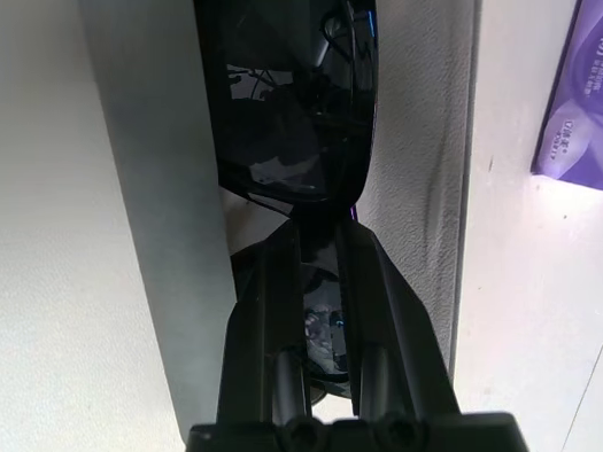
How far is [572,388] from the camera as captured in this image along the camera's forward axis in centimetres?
34.9

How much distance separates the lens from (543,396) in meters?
0.33

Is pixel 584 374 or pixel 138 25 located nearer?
pixel 138 25

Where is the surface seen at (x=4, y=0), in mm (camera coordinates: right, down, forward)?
(-72, -54, 103)

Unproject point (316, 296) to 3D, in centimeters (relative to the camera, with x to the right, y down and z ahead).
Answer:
(0.4, 2.1, 13.5)

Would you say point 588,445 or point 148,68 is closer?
point 148,68

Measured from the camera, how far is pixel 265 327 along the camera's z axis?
0.09 metres

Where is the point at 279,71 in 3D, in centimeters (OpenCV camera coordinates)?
(-0.5, -3.8, 10.9)

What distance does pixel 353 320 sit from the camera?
0.09 metres

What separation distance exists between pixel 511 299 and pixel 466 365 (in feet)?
0.15

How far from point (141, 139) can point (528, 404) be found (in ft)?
1.06

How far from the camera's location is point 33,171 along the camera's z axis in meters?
0.12

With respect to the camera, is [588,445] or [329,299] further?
[588,445]

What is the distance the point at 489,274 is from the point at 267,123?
180 mm

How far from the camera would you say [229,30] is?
10.6cm

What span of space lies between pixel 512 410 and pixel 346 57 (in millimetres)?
293

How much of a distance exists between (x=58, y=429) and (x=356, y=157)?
128 millimetres

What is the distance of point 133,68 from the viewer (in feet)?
0.34

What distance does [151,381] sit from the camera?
157 mm

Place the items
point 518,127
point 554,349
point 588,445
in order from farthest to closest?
1. point 588,445
2. point 554,349
3. point 518,127

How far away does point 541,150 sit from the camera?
0.742ft

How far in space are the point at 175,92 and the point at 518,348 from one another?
269 mm

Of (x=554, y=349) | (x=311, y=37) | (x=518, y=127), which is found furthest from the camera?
(x=554, y=349)
